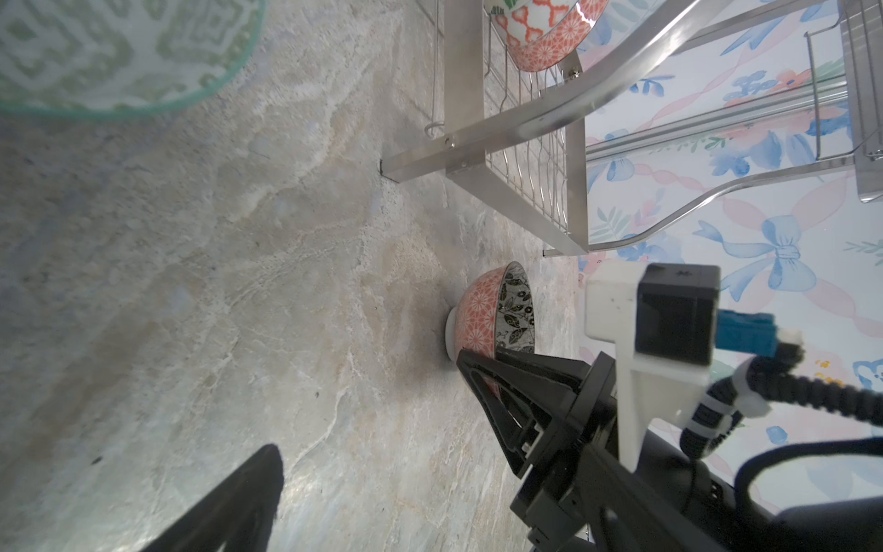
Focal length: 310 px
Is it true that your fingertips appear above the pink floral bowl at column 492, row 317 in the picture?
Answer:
no
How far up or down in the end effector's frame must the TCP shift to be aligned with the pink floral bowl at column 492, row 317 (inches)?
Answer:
1.1 inches down
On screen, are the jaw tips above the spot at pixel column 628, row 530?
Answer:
yes
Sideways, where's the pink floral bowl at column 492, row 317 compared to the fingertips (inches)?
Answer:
1.6 inches right
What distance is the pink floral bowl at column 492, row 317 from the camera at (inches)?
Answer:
8.4 inches
